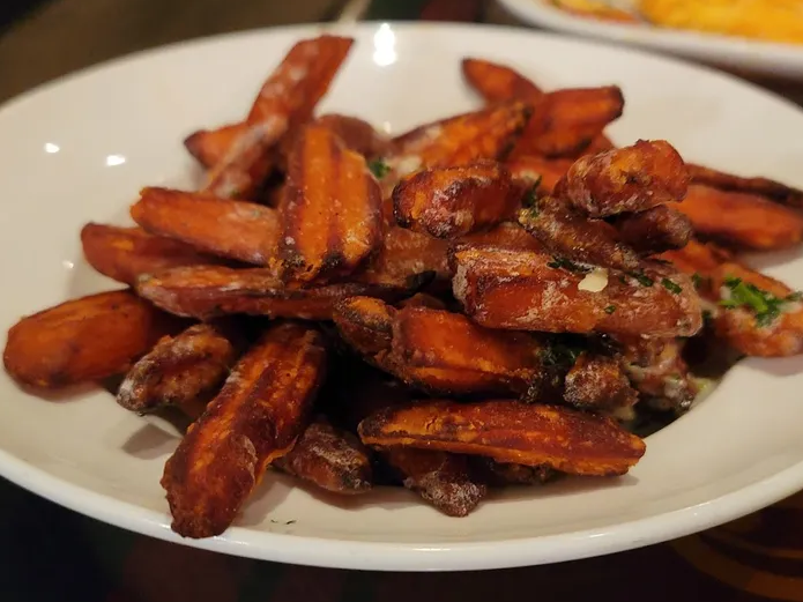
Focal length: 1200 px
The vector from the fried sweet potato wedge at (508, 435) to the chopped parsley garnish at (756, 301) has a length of 9 cm.
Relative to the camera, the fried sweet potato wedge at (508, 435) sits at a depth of 30 cm.
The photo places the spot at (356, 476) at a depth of 31 cm.
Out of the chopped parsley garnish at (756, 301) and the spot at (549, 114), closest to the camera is the chopped parsley garnish at (756, 301).
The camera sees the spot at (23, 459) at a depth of 31 cm.
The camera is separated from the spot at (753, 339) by 34 cm.
